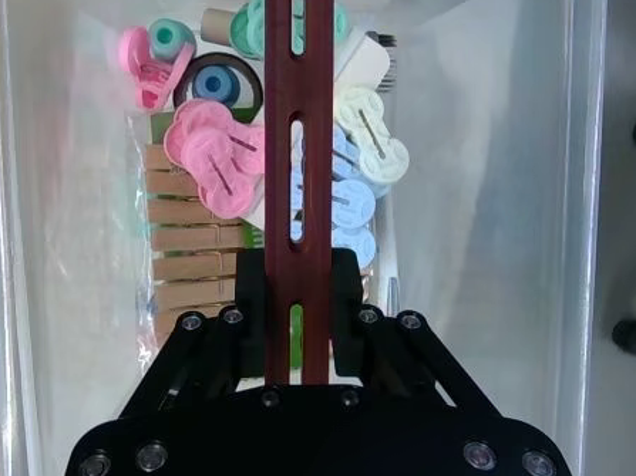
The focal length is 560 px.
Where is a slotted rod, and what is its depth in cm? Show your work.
Pixel: (298, 81)
Edge pixels: (265, 125), (332, 125)
Size in pixels = 332 - 265 = 67 px
True size ≈ 1.9 cm
Depth = focal length × true size / size in pixels = 560 × 1.9 / 67 = 15.9 cm
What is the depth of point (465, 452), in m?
0.109
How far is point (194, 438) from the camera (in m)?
0.113
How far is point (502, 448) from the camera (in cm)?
11.0
